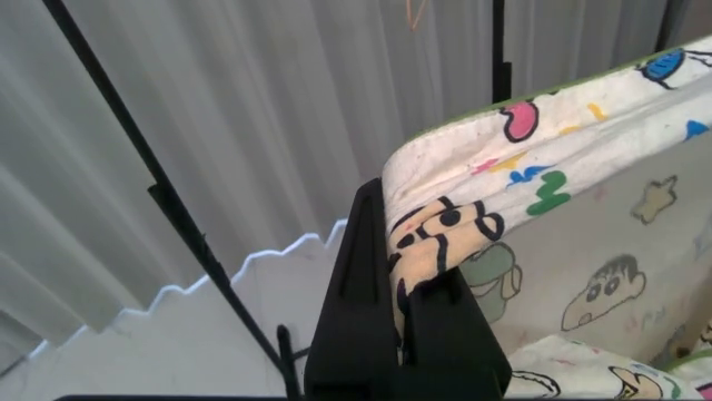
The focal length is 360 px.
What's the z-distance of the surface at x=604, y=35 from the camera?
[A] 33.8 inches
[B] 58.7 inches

[B]

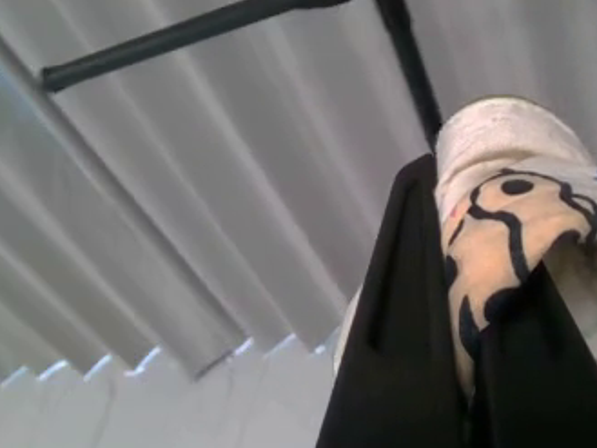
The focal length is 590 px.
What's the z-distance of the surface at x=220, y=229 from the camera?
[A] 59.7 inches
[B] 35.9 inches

[A]

